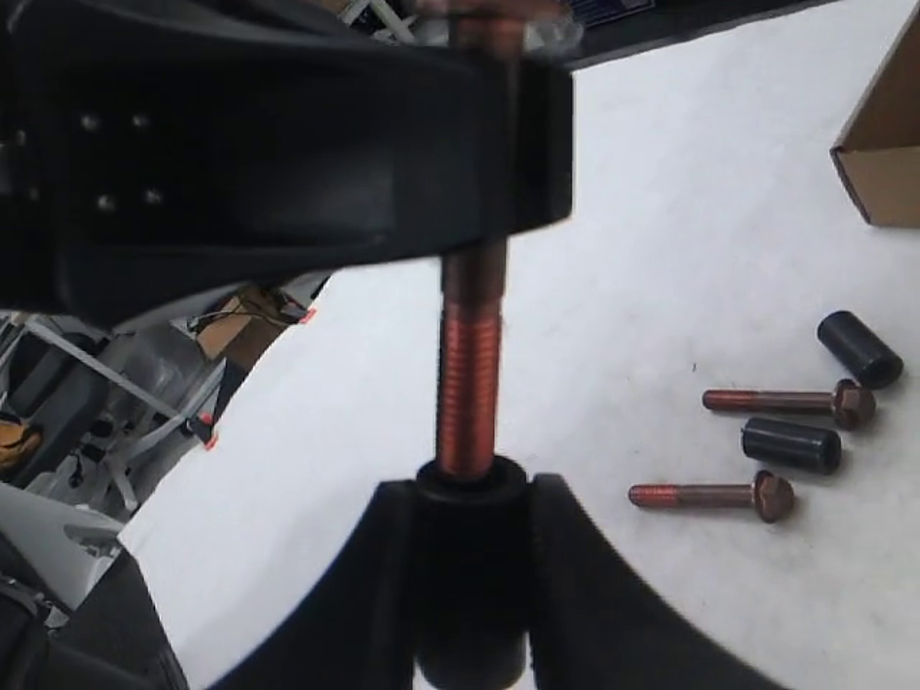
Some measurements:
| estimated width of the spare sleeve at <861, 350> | 19 mm |
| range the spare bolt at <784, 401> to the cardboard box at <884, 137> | 136 mm |
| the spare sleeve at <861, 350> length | 38 mm |
